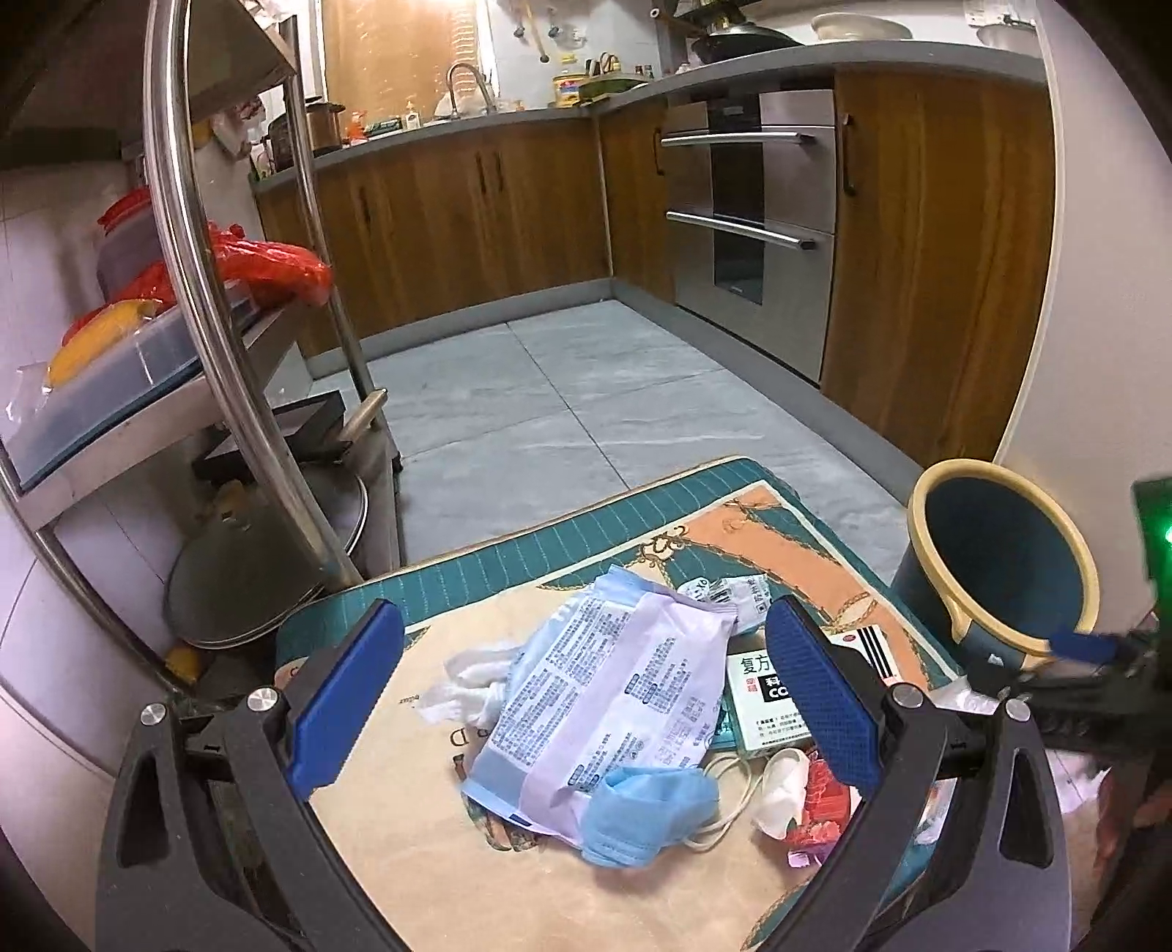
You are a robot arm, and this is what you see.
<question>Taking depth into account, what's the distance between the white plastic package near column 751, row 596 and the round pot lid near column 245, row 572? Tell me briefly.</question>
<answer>Looks like 52.2 centimetres.</answer>
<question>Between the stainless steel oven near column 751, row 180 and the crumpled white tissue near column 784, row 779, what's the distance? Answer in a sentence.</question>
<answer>The distance is about 100.6 centimetres.</answer>
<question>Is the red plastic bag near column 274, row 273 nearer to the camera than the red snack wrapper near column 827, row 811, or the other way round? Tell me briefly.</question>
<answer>The red snack wrapper, I think.</answer>
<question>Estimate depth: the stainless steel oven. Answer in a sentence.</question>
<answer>The camera is 75.0 centimetres from the stainless steel oven.</answer>
